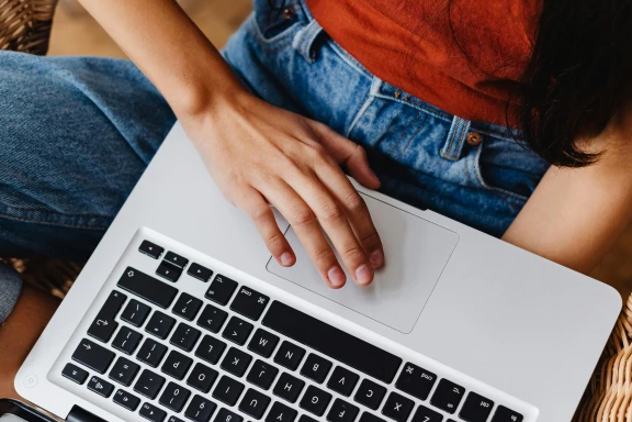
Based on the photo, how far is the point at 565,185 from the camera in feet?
2.33

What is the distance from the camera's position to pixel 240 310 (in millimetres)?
652

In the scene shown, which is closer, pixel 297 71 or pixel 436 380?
pixel 436 380

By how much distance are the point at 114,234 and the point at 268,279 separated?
0.51 ft

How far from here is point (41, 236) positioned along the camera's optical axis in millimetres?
748

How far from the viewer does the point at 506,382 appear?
616 mm

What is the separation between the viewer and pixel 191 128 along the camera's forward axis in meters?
0.71

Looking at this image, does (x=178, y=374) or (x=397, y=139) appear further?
(x=397, y=139)

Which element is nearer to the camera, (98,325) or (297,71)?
(98,325)

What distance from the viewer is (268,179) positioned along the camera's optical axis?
68 centimetres

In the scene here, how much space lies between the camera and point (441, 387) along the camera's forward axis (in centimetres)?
62

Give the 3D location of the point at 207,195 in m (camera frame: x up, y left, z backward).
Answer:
(0.02, 0.11, -0.70)

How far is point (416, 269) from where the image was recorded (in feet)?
2.18

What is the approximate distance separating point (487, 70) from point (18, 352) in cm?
51

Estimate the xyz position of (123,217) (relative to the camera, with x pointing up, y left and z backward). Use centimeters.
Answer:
(-1, 19, -69)

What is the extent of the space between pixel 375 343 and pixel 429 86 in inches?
10.3

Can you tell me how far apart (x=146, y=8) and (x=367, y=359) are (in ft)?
1.33

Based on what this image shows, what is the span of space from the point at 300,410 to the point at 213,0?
1.00 metres

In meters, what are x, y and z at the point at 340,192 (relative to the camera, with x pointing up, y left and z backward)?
(0.02, -0.02, -0.68)

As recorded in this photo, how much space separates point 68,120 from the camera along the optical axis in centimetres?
73

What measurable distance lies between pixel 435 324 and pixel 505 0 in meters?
0.28
